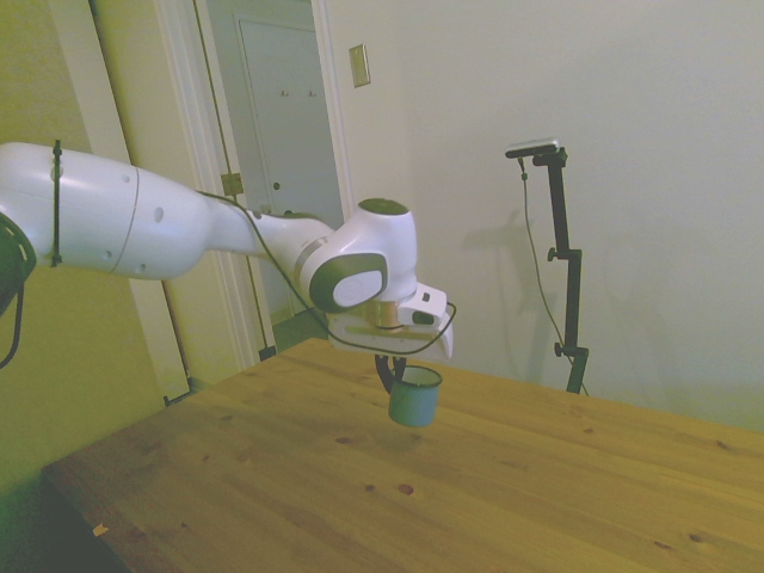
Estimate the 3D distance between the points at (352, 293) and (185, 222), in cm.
22.1
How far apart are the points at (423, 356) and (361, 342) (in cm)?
10.0
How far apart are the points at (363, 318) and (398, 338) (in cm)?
6.2
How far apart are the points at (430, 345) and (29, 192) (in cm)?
52.2
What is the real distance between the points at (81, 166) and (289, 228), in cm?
28.3
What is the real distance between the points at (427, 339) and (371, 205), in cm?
22.7
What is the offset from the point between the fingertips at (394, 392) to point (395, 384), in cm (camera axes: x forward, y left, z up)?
-2.6, -0.1, 1.8
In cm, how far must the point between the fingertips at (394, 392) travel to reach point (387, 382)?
3.5
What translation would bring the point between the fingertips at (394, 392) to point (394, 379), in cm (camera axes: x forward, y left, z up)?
-3.2, 0.1, 2.9
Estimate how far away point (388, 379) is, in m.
0.79
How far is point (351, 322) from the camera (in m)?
0.74
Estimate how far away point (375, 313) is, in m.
0.69
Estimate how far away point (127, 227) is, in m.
0.43
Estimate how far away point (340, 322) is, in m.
0.74
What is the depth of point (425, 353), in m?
0.74
